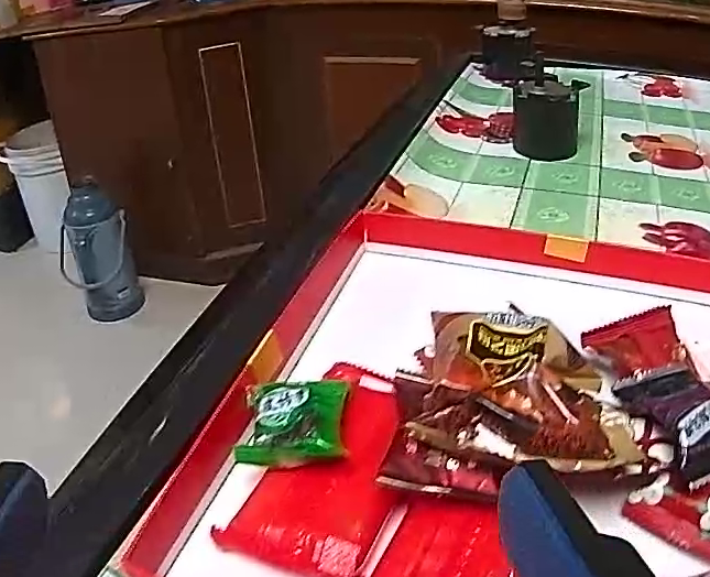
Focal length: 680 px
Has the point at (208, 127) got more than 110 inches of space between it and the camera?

no

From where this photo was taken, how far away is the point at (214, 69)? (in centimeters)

150.2 centimeters

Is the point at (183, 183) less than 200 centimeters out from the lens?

yes

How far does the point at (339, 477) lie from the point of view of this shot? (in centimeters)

24.8 centimeters

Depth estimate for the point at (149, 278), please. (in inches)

71.6 inches

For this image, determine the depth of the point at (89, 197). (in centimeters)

155.2 centimeters

